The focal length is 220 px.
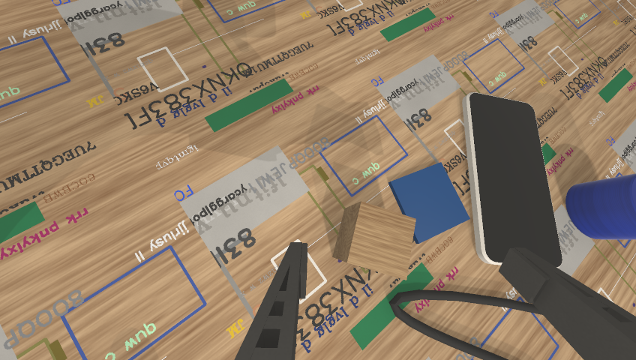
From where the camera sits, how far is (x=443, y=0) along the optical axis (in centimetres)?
24.8

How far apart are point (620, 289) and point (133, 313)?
14.88 inches

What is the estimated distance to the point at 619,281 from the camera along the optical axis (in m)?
0.20

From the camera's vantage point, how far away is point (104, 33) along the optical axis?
0.17 meters

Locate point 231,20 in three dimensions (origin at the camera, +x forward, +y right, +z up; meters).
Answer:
(0.195, -0.076, 0.140)

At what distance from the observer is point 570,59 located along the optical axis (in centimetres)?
25.8

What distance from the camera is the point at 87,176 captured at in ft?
0.48

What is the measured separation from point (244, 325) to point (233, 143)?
124mm

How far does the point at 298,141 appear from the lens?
0.582 feet

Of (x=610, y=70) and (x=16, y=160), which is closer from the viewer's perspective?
(x=16, y=160)

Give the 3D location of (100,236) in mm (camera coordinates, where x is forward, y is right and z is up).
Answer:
(140, -137, -36)

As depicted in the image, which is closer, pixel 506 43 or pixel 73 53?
pixel 73 53

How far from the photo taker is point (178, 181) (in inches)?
6.11

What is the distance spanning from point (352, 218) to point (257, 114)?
0.361ft

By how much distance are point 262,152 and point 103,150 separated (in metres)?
0.11

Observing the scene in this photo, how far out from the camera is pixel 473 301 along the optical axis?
6.40 inches
